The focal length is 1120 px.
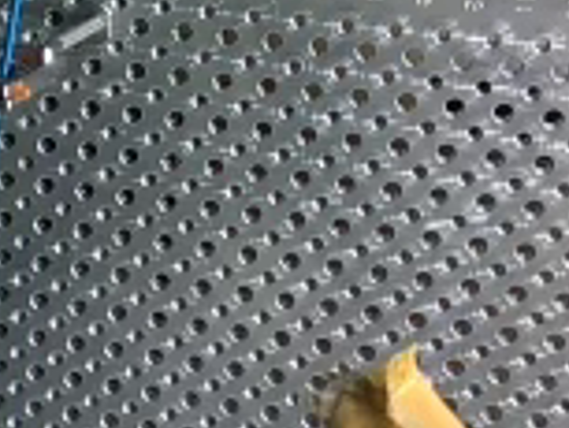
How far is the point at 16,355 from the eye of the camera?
21.81 inches

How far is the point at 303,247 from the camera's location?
522 mm

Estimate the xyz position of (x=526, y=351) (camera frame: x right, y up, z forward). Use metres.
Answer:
(0.108, -0.063, 0.528)

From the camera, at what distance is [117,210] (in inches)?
20.65

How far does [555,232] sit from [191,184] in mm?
162

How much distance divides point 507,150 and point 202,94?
134mm

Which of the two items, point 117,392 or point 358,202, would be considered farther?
point 117,392

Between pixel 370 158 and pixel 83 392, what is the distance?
0.19 m

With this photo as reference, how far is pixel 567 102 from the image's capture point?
0.49 metres

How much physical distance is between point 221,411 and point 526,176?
0.18m

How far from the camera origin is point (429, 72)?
19.44 inches

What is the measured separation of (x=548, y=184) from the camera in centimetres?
50.4

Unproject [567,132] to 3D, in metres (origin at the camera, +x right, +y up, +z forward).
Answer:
(0.118, 0.034, 0.497)

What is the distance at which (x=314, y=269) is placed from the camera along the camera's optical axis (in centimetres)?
52.5

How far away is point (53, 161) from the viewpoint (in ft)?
1.71

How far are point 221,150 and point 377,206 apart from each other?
0.07 m

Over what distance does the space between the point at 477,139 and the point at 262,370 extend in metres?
0.15

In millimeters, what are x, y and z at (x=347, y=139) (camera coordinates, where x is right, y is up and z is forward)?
(28, 33, 508)

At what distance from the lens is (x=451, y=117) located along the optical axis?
49.9 centimetres

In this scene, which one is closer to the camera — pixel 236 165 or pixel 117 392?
pixel 236 165
